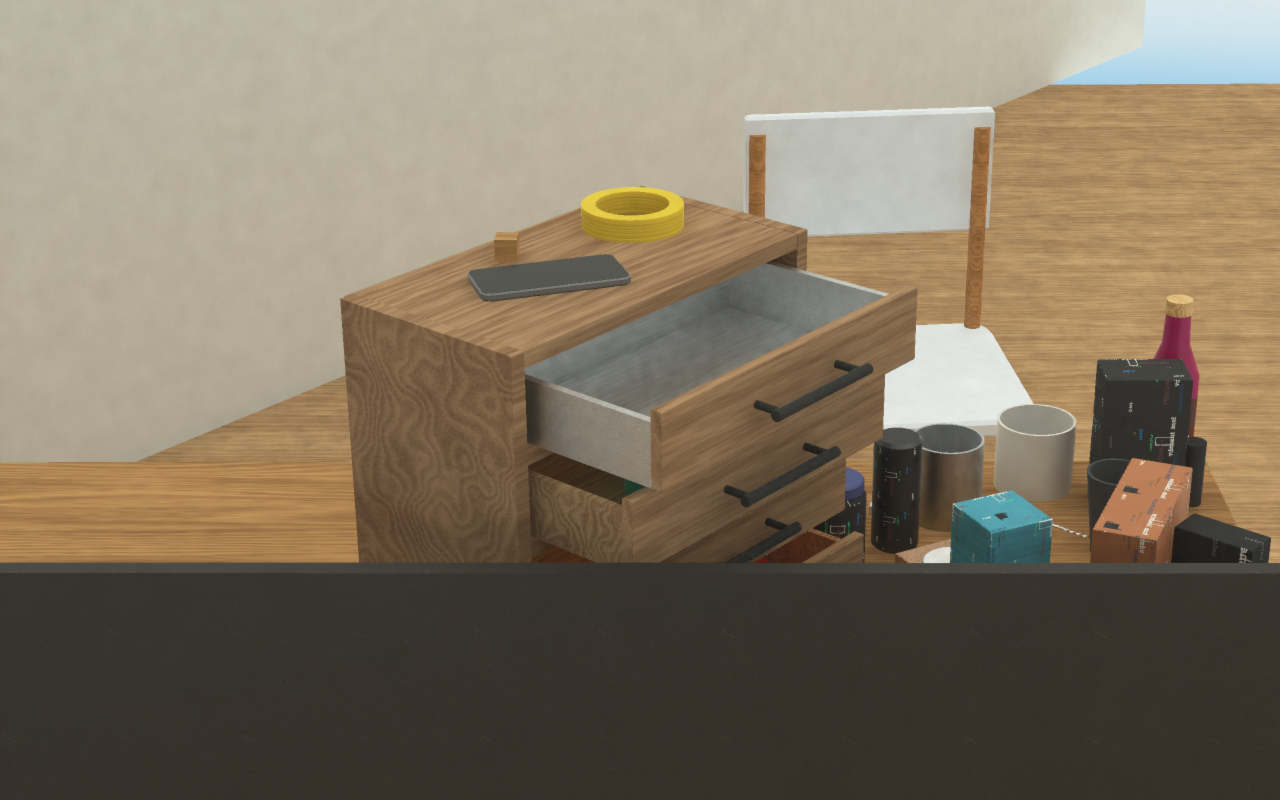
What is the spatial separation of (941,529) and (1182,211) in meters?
3.521

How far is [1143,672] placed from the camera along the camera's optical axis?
6.488 ft

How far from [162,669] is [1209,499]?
1.243 metres

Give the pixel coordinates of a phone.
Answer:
(548, 277)

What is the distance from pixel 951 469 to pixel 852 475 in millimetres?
147

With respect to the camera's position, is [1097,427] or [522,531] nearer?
[522,531]

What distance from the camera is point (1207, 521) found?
2.124 metres

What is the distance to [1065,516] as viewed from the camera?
8.332ft

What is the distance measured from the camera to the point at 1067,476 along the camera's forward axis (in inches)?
101.55

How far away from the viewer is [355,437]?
7.035ft

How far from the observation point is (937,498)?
2.494 m

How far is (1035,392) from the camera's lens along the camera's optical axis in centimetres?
473.1

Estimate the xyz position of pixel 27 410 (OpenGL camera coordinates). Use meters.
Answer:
(-1.172, -0.020, -4.231)

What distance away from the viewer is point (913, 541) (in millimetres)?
2459

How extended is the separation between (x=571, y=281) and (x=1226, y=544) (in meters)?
0.666

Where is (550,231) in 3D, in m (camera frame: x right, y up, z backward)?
(-0.091, 0.172, -2.260)

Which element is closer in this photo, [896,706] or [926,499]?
[896,706]

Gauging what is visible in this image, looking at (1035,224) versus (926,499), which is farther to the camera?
(1035,224)
